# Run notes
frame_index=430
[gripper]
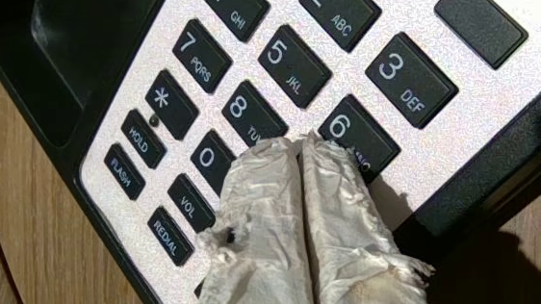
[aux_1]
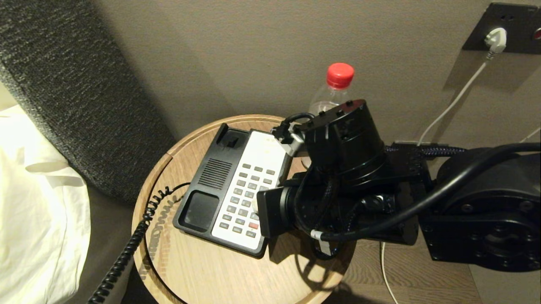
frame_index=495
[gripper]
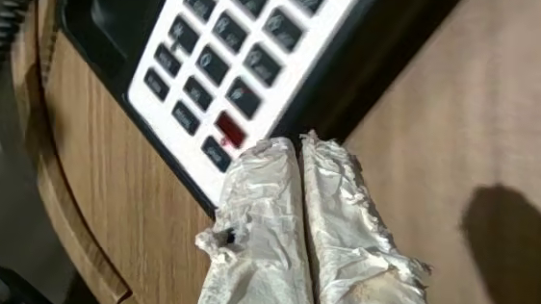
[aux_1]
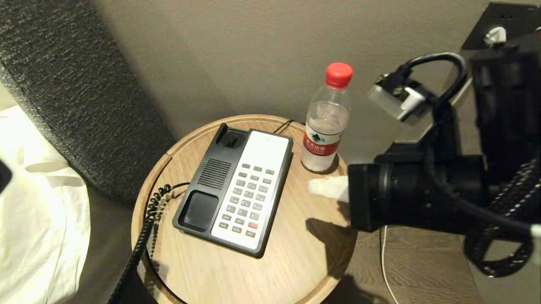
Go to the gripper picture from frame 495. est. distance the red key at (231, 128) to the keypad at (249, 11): 4.3 cm
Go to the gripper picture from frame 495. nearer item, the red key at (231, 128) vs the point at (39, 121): the red key at (231, 128)
